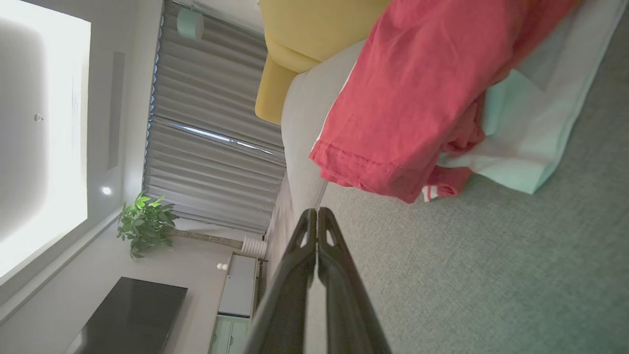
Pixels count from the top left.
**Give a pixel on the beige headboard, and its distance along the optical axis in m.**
I can't spot any beige headboard.

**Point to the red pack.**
I can't find the red pack in this picture.

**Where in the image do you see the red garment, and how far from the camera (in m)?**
<417, 93>, 0.13 metres

